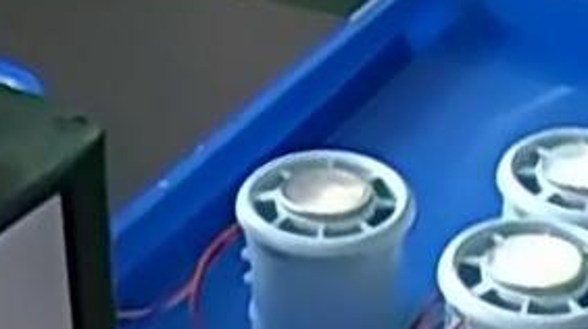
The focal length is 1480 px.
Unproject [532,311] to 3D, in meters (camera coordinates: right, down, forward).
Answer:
(0.070, 0.043, 0.432)

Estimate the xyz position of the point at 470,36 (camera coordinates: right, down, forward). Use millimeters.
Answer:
(85, -62, 718)

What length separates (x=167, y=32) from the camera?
74.8 cm

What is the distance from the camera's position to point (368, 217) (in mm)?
478

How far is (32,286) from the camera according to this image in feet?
0.465

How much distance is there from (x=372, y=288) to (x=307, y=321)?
0.080 feet

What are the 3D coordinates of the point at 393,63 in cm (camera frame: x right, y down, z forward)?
(4.6, -4.7, 68.2)

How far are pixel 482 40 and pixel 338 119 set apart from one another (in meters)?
0.090

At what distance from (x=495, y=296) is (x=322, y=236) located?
0.059 m

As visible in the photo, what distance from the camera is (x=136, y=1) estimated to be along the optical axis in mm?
746

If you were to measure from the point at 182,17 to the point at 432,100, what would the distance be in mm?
132

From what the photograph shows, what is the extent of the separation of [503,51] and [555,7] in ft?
0.109

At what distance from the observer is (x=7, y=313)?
0.458 ft

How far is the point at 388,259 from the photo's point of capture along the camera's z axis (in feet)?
1.577

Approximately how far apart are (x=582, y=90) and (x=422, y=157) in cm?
8.5

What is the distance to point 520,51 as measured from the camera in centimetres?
71.5

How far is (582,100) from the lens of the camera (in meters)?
0.705

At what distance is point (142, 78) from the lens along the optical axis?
76.7 cm
